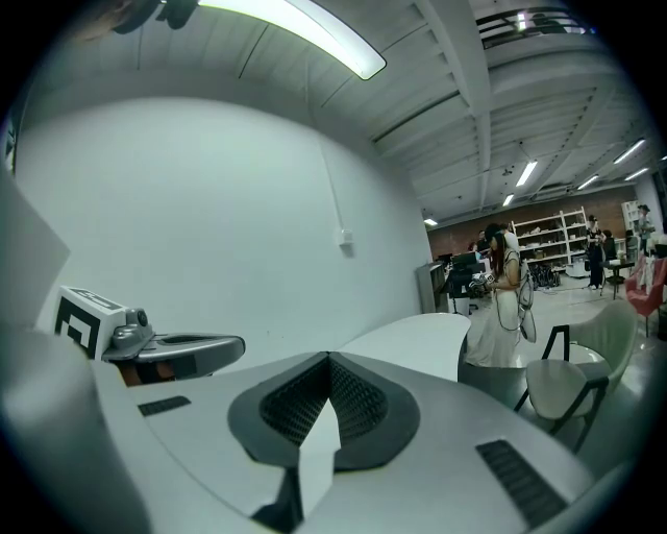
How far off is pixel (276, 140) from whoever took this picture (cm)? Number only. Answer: 68.5
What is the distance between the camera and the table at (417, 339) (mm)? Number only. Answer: 692
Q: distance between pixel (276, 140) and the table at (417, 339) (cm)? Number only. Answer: 127.9
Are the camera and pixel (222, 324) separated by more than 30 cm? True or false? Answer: True
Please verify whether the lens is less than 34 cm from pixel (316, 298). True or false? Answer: False
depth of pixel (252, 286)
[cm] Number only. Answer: 55.4
